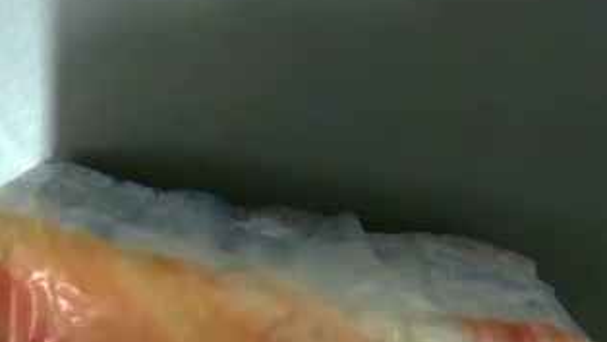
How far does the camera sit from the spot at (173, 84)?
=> 80mm, roughly.
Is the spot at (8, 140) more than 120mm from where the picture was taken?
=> no
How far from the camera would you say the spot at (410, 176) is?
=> Roughly 84mm.
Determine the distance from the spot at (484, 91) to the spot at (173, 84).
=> Best guess: 39mm.
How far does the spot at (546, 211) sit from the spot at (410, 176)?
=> Roughly 18mm in a straight line.
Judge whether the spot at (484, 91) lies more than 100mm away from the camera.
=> no
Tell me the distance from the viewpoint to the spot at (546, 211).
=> Its depth is about 85mm.
